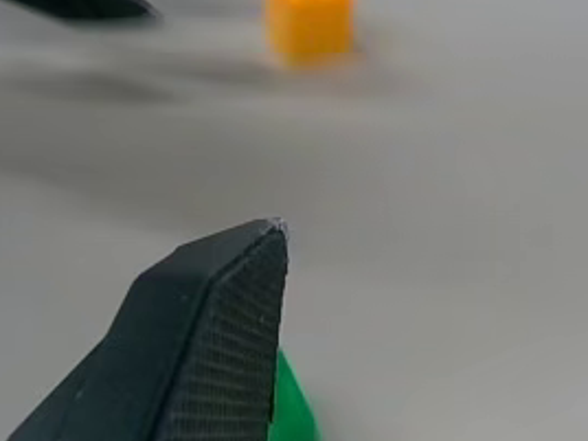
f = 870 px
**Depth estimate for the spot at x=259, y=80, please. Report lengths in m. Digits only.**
0.388

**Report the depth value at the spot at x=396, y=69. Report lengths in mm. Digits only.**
398

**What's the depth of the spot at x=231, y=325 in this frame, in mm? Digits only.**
82

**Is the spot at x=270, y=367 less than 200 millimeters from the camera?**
Yep

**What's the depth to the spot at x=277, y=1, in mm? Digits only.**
385

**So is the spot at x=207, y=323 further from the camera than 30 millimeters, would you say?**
Yep

